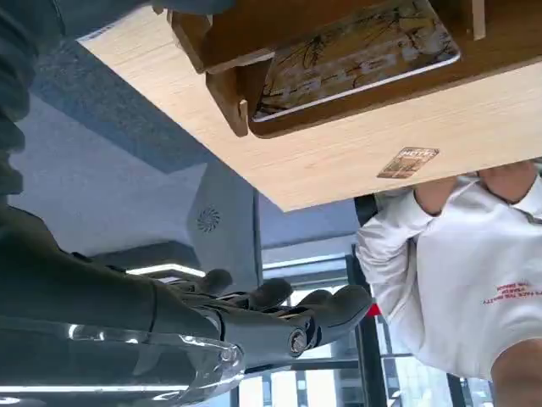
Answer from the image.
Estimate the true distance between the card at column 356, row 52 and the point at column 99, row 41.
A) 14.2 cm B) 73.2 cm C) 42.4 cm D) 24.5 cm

D)

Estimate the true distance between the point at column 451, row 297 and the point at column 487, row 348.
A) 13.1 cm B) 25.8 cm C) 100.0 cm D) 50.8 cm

A)

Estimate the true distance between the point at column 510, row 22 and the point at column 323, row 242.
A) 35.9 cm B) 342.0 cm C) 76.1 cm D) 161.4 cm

B)

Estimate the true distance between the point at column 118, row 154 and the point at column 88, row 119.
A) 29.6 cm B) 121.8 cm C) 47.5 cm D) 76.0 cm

A)

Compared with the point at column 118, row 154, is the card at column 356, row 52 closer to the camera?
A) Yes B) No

A)

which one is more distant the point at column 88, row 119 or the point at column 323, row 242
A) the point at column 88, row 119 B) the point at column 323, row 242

B)

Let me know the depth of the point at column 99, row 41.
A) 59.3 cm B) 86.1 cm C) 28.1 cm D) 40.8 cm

C)

